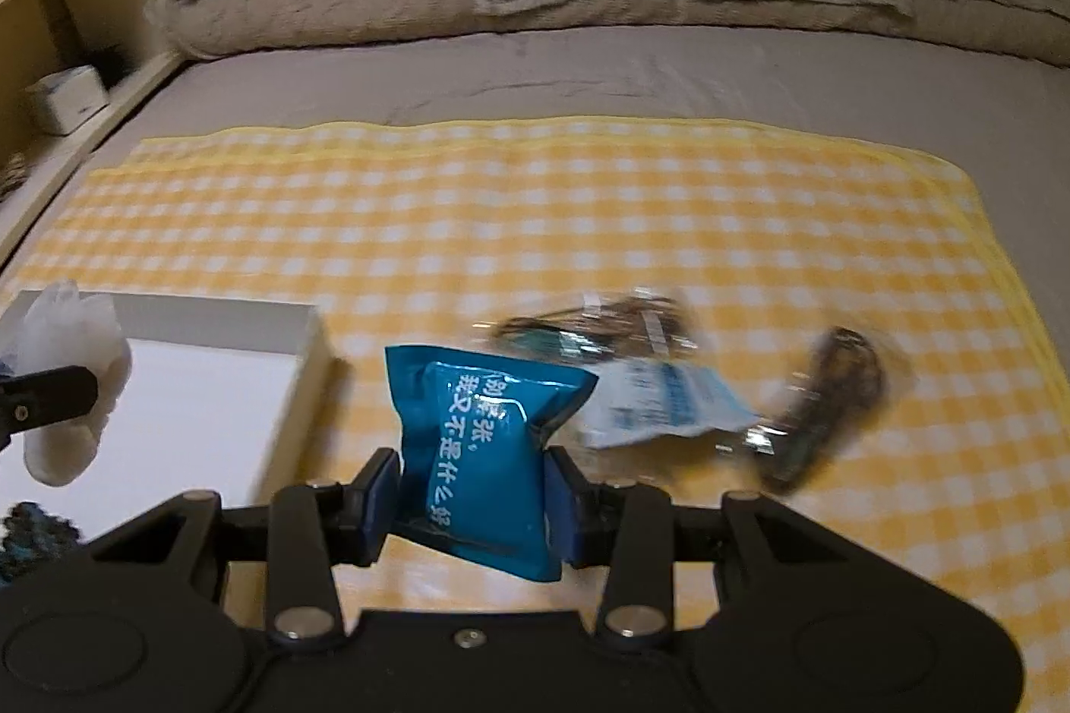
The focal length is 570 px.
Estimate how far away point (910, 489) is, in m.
0.241
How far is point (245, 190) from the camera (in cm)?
51.7
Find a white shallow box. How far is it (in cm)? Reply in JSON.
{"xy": [219, 401], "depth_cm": 35.1}
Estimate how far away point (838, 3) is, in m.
0.612
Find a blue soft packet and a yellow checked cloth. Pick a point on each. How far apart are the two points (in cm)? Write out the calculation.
Blue soft packet: at (481, 418), depth ≈ 13.9 cm
Yellow checked cloth: at (409, 233), depth ≈ 45.2 cm
Difference in the image plane ≈ 10.9 cm
Depth difference = 45.2 − 13.9 = 31.3 cm
Distance = √(difference in the image plane² + depth difference²) = √(10.9² + 31.3²) = 33.1 cm
